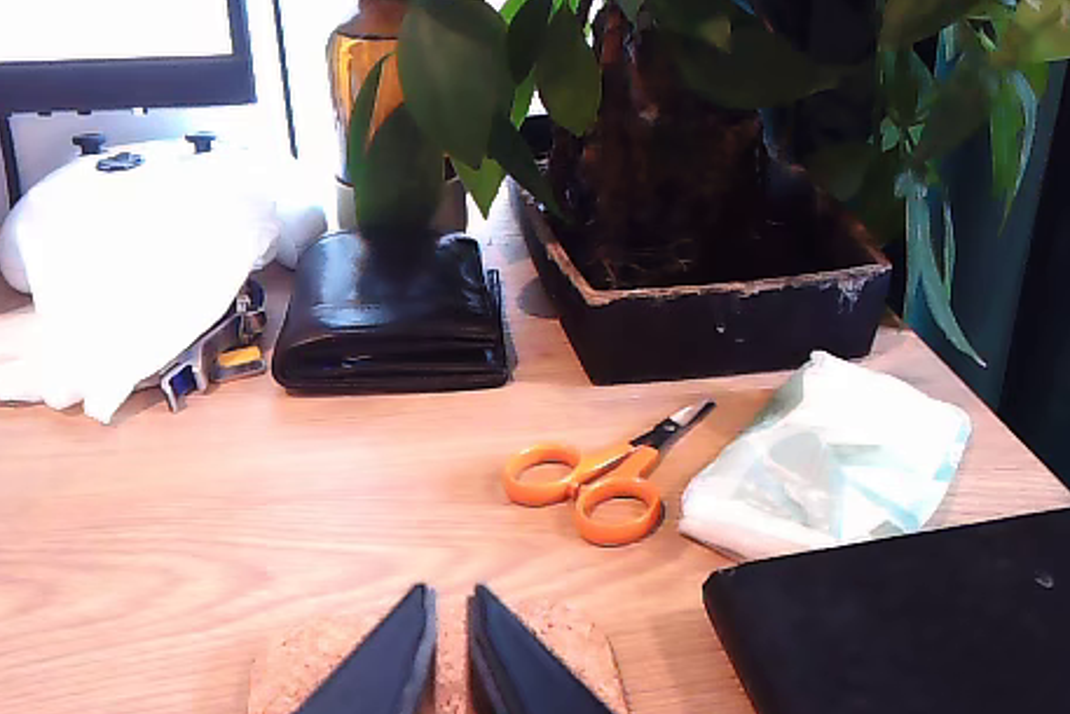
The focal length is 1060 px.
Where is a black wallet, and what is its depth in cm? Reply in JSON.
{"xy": [387, 317], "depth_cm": 43.0}
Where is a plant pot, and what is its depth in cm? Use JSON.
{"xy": [762, 324], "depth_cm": 41.0}
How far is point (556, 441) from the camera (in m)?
0.390
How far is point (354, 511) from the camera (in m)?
0.361
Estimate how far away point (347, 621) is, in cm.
31.2
